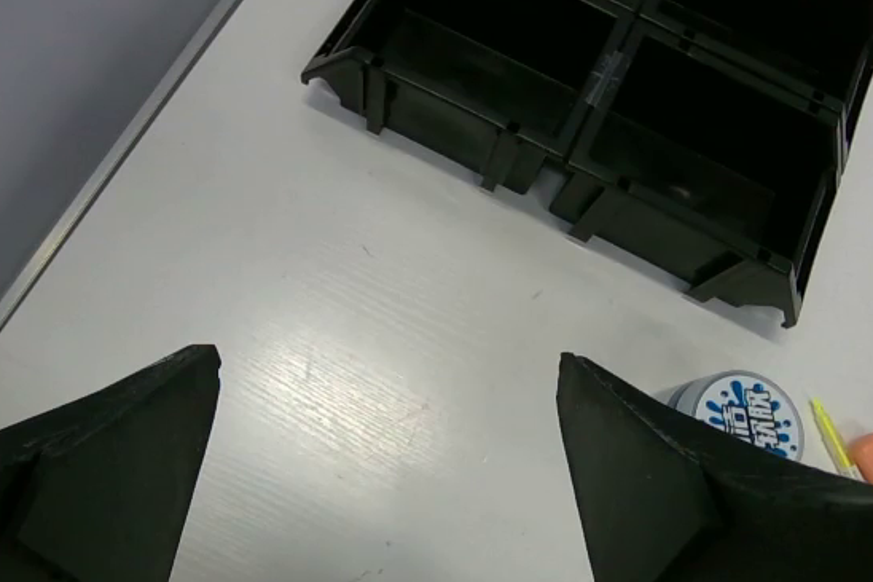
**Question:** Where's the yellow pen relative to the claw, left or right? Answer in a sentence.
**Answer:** The side of the gripper that the yellow pen is on is the right.

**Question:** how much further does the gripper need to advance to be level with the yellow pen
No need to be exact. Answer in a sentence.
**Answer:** The gripper's remaining advance to be level with the yellow pen is 11 cm.

